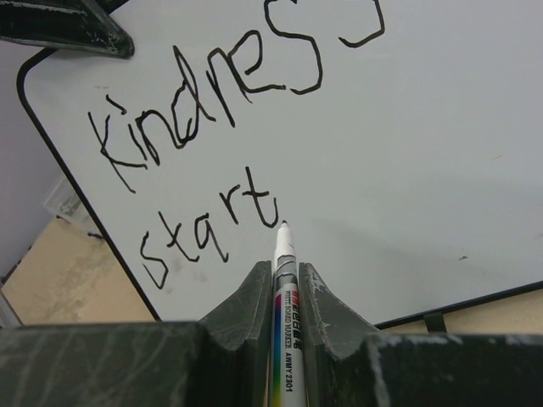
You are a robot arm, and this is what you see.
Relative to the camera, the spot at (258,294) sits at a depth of 10.4 centimeters.
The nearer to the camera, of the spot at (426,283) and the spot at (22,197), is the spot at (426,283).
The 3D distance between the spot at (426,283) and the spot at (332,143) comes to 12.2 centimeters.
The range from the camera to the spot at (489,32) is 20.5 centimeters.
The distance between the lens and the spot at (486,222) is 23.6 centimeters.
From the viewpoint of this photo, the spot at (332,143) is 24.8 centimeters away.
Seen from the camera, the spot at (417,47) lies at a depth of 21.7 centimeters.
